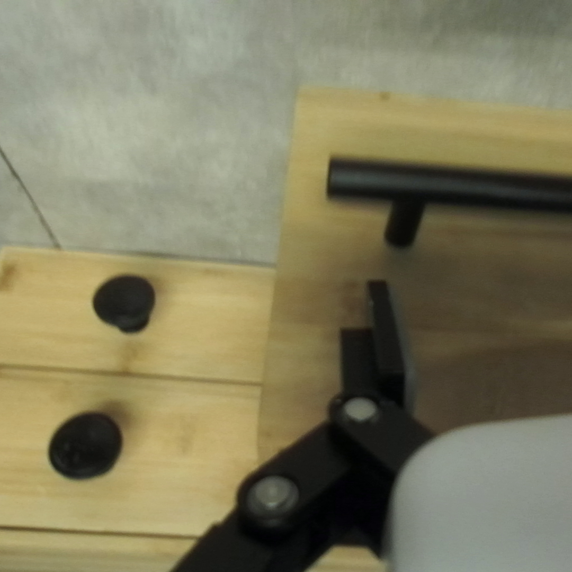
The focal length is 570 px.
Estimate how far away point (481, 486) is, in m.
0.07
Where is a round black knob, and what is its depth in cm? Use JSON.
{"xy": [86, 445], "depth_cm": 25.6}
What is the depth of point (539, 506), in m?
0.07
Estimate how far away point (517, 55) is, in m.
0.21
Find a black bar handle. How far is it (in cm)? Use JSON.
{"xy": [542, 193], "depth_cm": 16.9}
